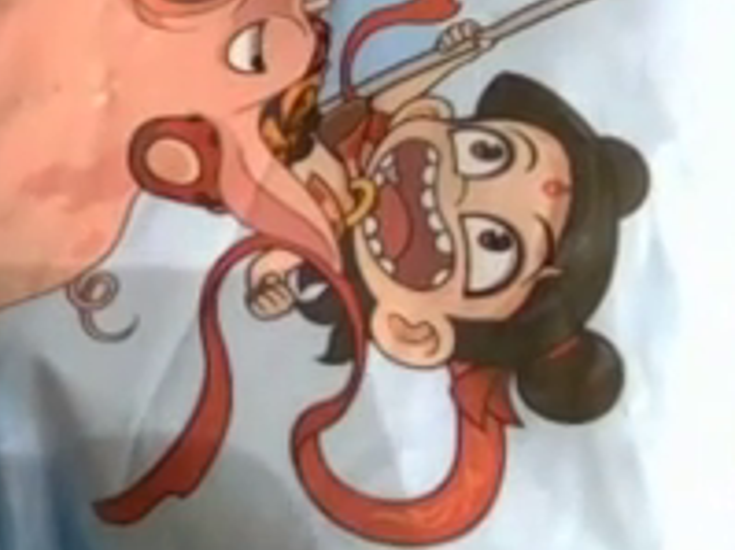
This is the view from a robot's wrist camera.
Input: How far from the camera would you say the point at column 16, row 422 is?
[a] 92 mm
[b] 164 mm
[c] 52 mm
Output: [a] 92 mm
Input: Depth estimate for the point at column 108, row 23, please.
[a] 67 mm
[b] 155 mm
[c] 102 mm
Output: [c] 102 mm
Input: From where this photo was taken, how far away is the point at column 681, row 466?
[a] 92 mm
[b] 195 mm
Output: [a] 92 mm
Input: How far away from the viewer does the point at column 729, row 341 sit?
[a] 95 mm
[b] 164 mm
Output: [a] 95 mm
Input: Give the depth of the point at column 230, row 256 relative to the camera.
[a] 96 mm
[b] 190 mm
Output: [a] 96 mm
